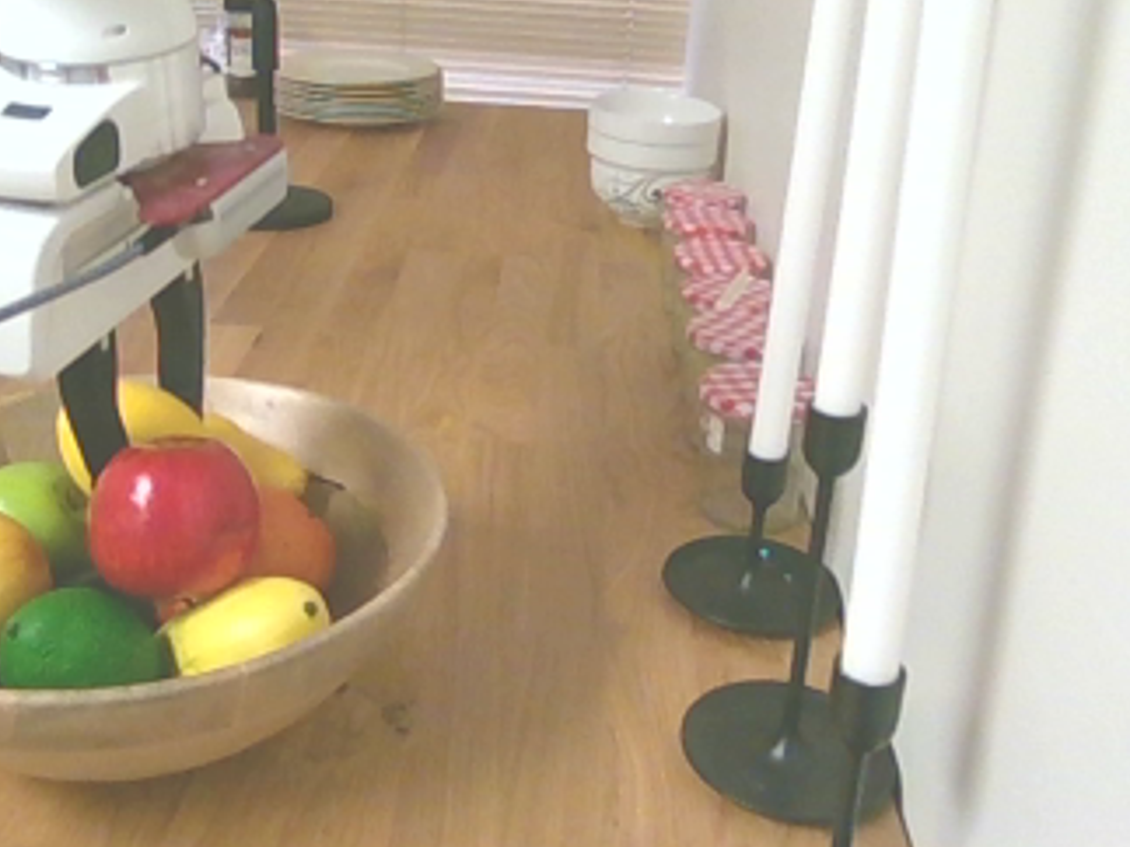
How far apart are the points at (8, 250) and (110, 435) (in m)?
0.131
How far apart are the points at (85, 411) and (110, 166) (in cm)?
13.4
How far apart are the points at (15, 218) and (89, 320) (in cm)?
6.8
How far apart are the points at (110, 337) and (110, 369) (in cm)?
1.5
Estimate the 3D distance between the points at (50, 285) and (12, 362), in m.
0.035
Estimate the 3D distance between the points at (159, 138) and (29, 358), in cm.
10.9
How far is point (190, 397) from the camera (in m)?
0.714
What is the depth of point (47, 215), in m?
0.556
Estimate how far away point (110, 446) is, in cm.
65.6
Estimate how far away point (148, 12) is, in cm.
58.0
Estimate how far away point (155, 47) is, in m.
0.584
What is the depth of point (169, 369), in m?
0.710
